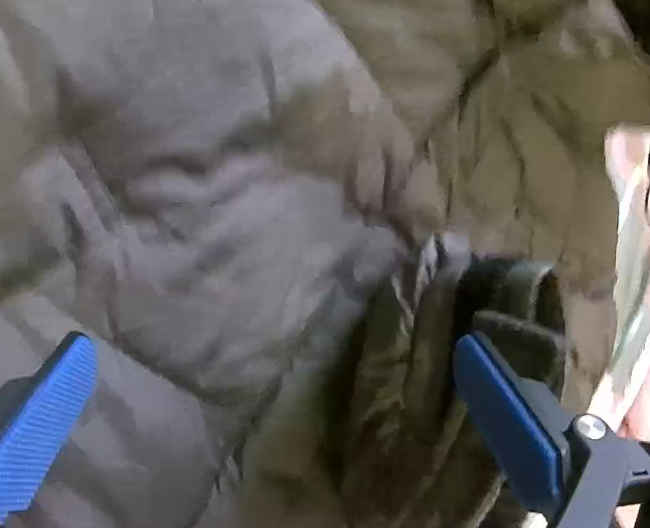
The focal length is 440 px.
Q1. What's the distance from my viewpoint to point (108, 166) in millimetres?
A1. 146 mm

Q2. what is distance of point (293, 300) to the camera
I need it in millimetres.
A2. 206 mm

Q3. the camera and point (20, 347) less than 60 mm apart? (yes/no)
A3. no

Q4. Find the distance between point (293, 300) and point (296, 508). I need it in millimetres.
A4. 129 mm

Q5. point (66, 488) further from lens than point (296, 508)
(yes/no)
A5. no

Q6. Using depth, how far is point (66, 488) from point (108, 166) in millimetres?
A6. 142 mm

